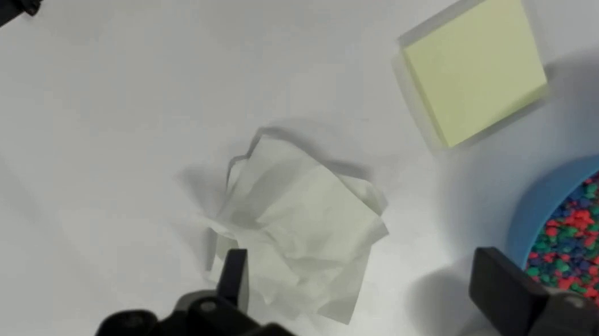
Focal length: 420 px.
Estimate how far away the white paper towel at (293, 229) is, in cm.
34.8
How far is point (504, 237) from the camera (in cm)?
35.0
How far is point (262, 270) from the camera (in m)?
0.345
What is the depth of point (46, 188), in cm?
31.4
